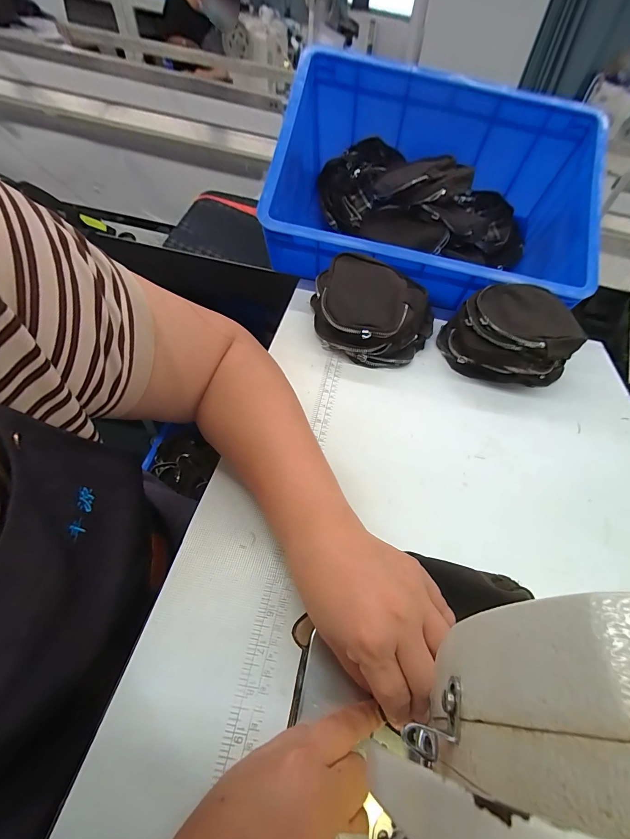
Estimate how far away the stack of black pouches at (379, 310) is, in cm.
46.6
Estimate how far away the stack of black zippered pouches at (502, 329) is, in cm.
46.6
